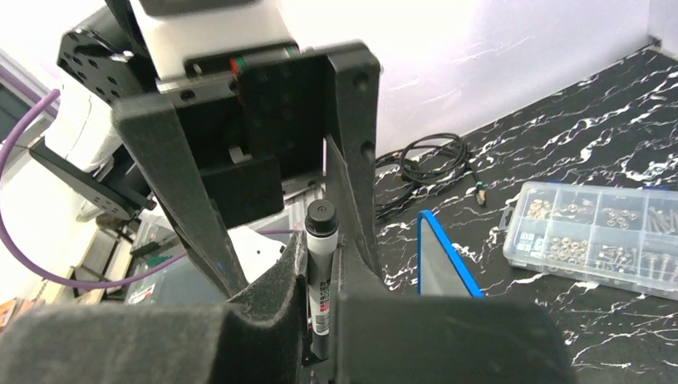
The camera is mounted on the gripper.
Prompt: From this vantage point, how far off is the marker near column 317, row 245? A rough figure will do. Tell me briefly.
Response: Estimated at 116 millimetres.

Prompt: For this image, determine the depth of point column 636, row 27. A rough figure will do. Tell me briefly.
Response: About 696 millimetres.

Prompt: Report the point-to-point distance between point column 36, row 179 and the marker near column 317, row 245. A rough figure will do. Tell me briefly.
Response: It comes to 3224 millimetres.

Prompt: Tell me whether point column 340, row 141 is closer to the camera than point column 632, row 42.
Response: Yes

